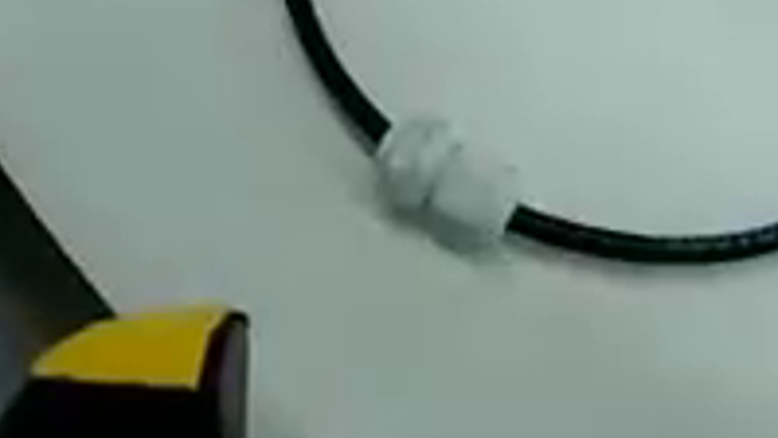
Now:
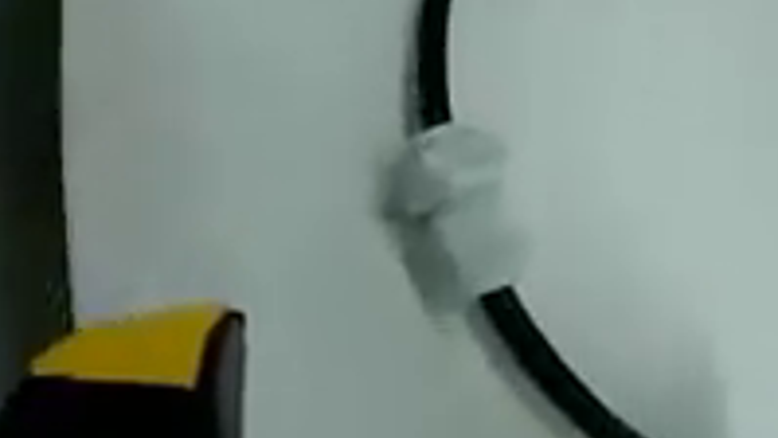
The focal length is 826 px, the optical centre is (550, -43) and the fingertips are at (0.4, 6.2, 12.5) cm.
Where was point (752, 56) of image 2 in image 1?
out of view
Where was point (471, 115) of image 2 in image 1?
[401, 111]
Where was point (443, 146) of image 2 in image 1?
[400, 146]
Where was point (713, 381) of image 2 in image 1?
[715, 166]
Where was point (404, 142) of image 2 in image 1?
[371, 161]
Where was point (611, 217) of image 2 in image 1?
[553, 104]
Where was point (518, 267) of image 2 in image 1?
[515, 187]
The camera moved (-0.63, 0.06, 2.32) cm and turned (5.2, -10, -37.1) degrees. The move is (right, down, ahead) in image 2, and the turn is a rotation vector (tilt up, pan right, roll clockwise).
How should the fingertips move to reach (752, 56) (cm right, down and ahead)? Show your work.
In image 1: out of view, so can't triangulate
Depth by eye ≈ 18.6 cm
Right of the camera ≈ 4.7 cm
Down from the camera ≈ 2.3 cm
Offset = (right, down, depth) - fingertips = (4.7, 2.3, 18.6) - (0.4, 6.2, 12.5) = (4.3, -3.9, 6.1) cm
Would closing now pinch that exact spot? no
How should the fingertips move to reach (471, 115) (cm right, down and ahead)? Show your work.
In image 1: (401, 111)
Lens distortion: too large to triangulate
Depth by eye ≈ 17.0 cm
Right of the camera = (x - centre x) · depth / focal length = (471 - 550) · 17.0 / 826 = -1.6 cm
Down from the camera = (y - centre y) · depth / focal length = (115 - (-43)) · 17.0 / 826 = 3.3 cm
Offset = (right, down, depth) - fingertips = (-1.6, 3.3, 17.0) - (0.4, 6.2, 12.5) = (-2.0, -2.9, 4.5) cm
Would closing now pinch that exact spot? no
